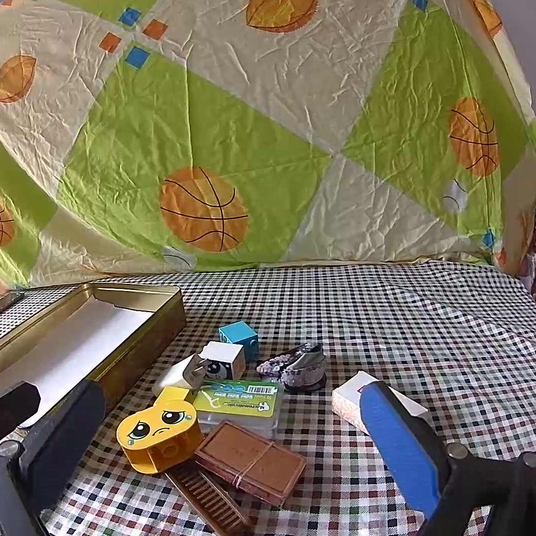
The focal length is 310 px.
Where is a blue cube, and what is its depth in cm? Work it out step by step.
Location: (237, 334)
Edge pixels: (225, 325), (258, 351)
Size in the image = √((258 − 225)² + (351 − 325)²) = 42 px
Physical size ≈ 4.8 cm
Distance from the camera = focal length × physical size ÷ size in the image = 310 × 4.8 ÷ 42 = 35.4 cm
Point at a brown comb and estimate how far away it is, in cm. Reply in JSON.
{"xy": [198, 488], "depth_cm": 18.6}
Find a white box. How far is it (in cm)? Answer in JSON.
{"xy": [347, 395], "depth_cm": 23.7}
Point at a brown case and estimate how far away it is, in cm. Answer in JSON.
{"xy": [257, 466], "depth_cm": 19.3}
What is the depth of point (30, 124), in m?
0.466
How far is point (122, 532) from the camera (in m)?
0.158
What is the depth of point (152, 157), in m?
0.493
